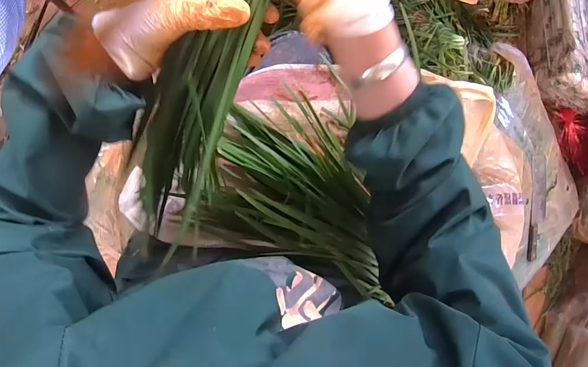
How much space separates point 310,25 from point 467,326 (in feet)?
0.80

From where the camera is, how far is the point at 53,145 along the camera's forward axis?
0.744ft

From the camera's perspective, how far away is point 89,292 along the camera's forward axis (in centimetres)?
24.2

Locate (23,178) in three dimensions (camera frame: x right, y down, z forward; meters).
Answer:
(-0.205, 0.002, 0.214)

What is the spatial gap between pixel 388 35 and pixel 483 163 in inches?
16.62

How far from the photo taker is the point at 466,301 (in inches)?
9.48

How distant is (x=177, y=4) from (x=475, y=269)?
0.985 feet

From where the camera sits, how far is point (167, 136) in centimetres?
29.2

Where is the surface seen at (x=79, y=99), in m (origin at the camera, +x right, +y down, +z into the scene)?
(-0.145, -0.056, 0.204)

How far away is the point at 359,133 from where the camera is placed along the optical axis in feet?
1.00

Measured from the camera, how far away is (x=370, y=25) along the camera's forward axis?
0.769 feet

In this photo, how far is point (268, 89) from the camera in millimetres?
446

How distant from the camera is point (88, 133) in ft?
0.76

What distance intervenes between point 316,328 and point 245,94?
31.8cm

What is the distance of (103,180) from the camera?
55.3 cm

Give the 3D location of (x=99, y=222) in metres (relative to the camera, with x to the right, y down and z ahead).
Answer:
(-0.338, 0.078, 0.559)
